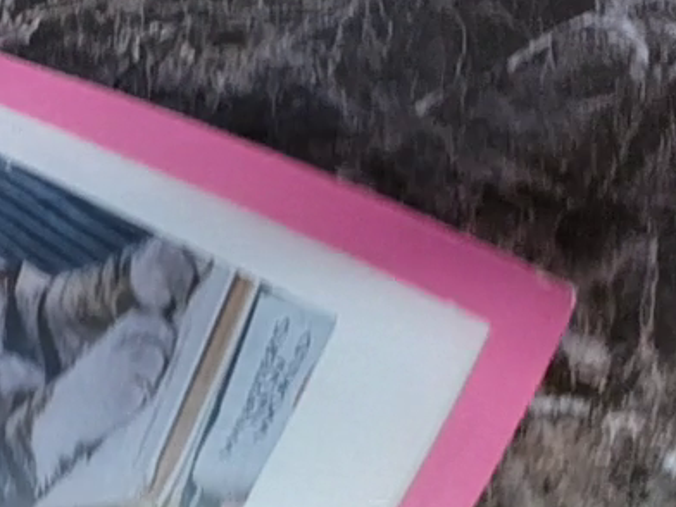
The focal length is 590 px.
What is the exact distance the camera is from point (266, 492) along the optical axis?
0.616ft

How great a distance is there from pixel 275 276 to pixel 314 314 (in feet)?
0.060

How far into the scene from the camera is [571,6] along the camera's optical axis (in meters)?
0.198

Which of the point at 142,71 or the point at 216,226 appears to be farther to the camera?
the point at 142,71

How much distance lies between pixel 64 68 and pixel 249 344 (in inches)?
5.67

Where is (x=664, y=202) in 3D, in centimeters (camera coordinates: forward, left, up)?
(18.7, -11.6, 1.9)

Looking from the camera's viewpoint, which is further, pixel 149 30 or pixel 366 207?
pixel 149 30

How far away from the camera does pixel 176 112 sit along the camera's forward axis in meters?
0.216

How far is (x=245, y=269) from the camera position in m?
0.196

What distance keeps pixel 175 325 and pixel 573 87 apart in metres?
0.164

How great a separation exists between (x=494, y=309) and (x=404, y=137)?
6.6 cm

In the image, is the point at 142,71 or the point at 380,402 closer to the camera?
the point at 380,402

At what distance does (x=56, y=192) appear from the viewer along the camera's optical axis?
210 millimetres

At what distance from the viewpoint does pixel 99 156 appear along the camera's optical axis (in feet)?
0.684

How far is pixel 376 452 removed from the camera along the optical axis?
0.185m

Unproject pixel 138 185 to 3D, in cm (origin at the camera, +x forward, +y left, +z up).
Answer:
(20.5, 7.2, 2.5)

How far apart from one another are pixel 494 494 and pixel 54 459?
0.164 m

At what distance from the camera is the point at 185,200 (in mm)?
202

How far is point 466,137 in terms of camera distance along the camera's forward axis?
199 millimetres

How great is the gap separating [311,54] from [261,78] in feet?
0.068

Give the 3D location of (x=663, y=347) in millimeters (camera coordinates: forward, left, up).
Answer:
(183, -113, -30)
